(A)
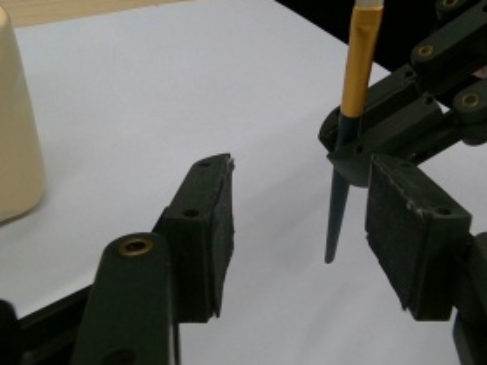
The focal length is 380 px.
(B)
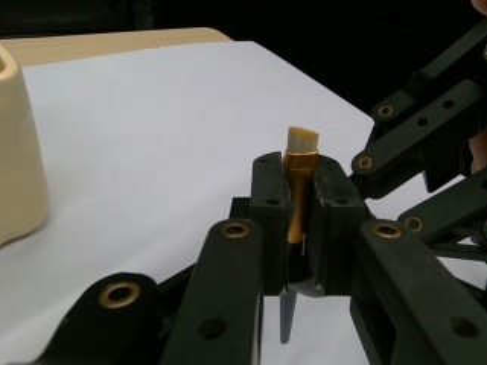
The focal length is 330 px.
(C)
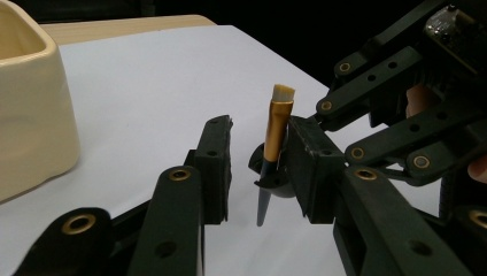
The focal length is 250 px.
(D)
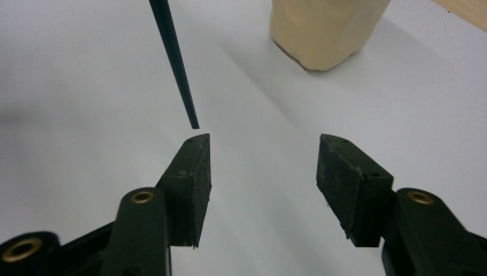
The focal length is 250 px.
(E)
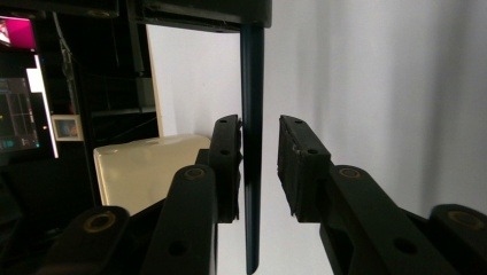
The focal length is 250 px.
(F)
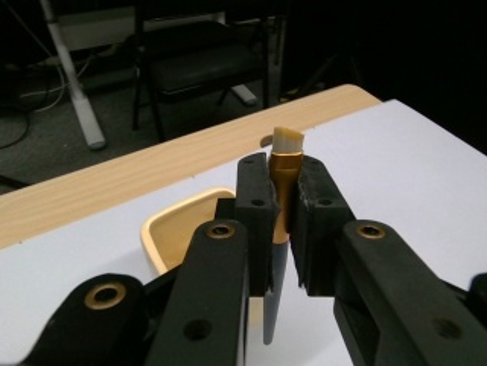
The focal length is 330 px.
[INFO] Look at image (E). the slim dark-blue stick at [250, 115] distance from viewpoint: 94mm
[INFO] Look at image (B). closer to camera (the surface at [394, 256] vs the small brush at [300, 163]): The surface at [394, 256]
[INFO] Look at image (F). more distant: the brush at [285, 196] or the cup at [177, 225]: The cup
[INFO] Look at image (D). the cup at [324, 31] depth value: 198mm
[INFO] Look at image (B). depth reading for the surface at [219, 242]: 72mm
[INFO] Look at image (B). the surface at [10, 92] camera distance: 154mm
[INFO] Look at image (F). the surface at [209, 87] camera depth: 1065mm
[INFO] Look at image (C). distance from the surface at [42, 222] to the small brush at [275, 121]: 194mm
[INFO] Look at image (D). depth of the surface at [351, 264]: 173mm
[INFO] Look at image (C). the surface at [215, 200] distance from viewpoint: 82mm
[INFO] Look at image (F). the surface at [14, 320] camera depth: 298mm
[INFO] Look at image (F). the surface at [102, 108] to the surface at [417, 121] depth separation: 1050mm
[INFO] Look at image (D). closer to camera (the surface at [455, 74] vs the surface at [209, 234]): The surface at [209, 234]
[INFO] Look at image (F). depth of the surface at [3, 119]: 1492mm
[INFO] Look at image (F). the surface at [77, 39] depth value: 1384mm
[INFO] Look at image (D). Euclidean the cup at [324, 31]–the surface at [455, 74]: 155mm
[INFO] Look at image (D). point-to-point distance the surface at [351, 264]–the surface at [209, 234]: 102mm
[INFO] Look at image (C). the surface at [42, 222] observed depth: 179mm
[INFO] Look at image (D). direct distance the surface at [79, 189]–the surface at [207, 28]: 208mm
